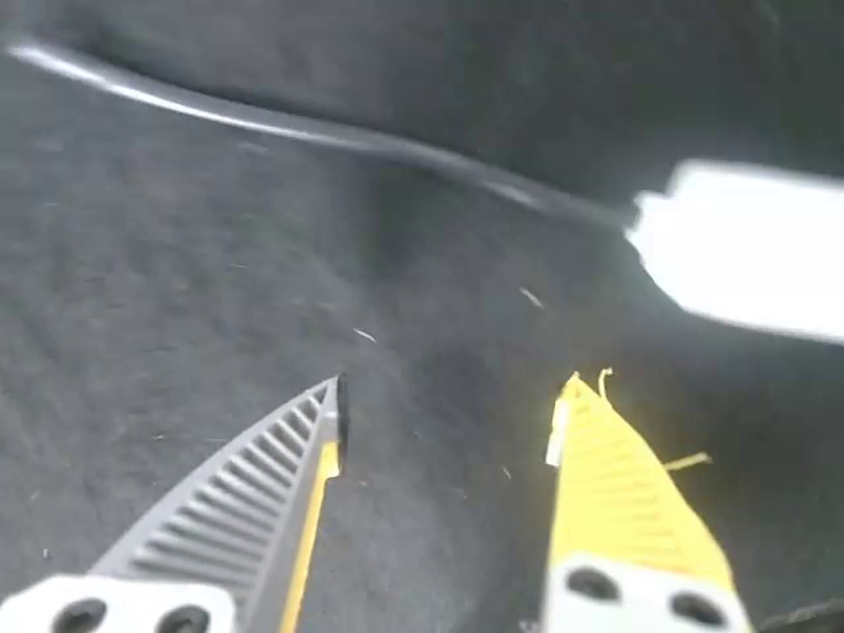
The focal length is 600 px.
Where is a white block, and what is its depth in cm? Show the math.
Location: (752, 264)
Edges: (729, 321), (754, 166)
Span in pixels = √((754 − 729)² + (321 − 166)²) = 157 px
Actual span ≈ 3.8 cm
Depth = focal length × actual span / span in pixels = 600 × 3.8 / 157 = 14.5 cm
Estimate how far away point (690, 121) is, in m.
0.130
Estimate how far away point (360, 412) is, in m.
0.159
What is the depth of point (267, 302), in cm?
14.4
